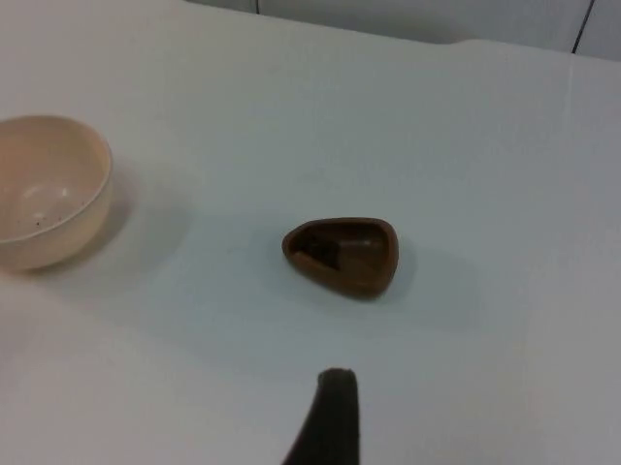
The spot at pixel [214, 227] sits 52 cm from the camera.
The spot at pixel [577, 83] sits 66 cm from the camera.
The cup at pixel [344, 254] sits 50 cm from the camera.
